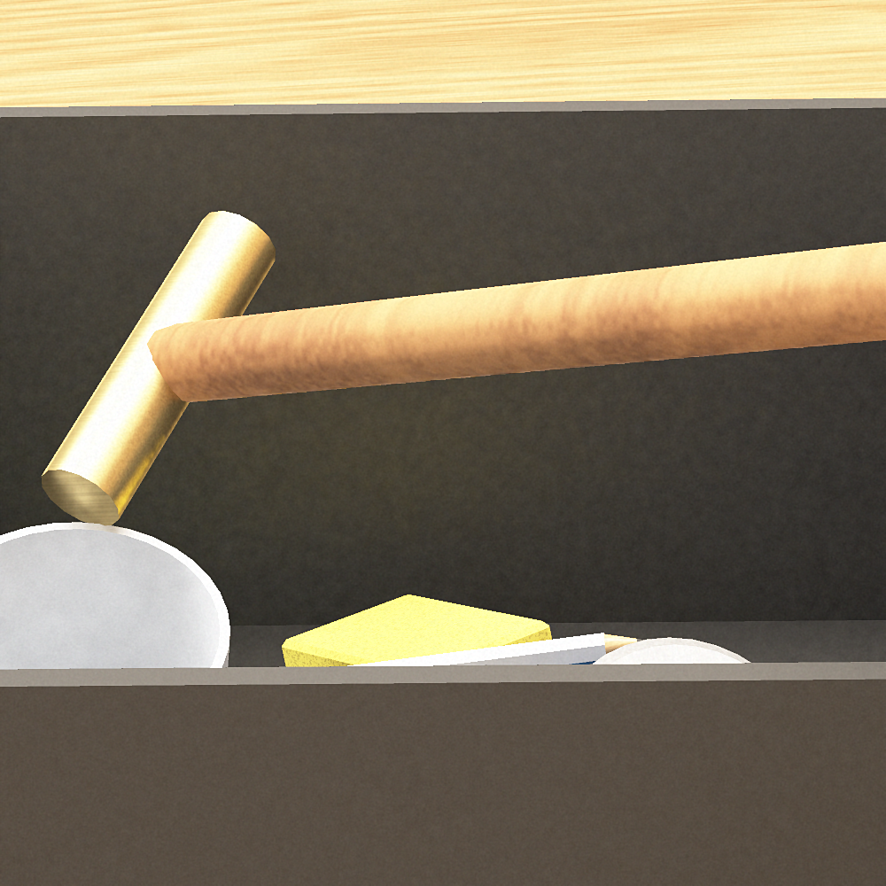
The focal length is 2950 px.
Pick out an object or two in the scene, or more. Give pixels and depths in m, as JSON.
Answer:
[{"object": "hammer", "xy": [431, 338], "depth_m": 0.837}]

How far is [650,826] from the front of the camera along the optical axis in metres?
0.764

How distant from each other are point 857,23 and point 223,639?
2.405 feet

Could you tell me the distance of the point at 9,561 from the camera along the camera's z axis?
904mm

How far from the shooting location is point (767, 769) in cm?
75.3

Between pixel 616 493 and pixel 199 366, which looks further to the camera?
pixel 616 493

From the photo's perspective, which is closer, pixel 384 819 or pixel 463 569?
pixel 384 819

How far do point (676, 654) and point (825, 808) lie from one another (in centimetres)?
13.7

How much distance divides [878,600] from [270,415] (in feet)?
0.780

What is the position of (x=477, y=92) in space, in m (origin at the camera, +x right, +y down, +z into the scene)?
(0.017, -0.172, 1.444)

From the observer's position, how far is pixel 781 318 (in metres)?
0.759

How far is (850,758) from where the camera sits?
750mm

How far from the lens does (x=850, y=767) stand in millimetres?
752

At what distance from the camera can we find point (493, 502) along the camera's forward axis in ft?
3.506

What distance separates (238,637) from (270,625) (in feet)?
0.044

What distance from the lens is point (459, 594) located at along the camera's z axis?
1.093 m

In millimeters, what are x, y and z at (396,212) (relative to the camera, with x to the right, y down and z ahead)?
(-16, -78, 998)
